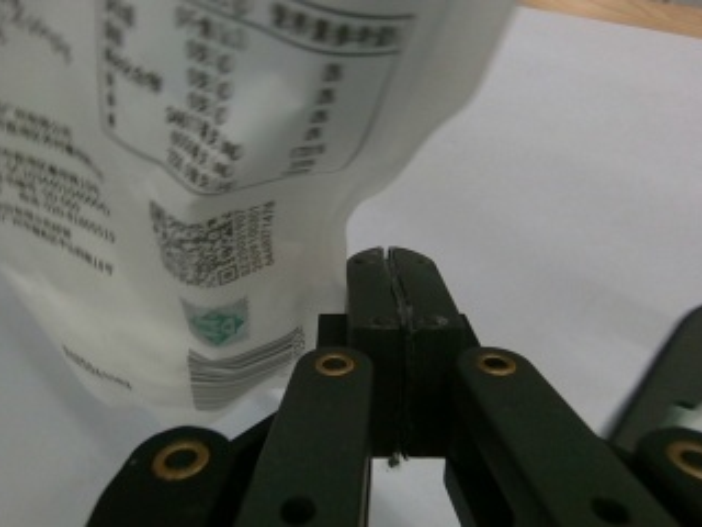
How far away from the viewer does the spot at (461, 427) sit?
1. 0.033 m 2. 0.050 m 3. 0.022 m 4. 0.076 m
4
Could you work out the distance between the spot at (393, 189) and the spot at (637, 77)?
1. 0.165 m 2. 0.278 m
1
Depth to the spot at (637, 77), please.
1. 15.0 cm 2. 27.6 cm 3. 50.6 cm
2
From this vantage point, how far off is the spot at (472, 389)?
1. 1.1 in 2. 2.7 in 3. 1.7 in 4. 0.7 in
2
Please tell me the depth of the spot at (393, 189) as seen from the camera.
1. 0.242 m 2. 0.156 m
1
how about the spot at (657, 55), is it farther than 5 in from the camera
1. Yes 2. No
1
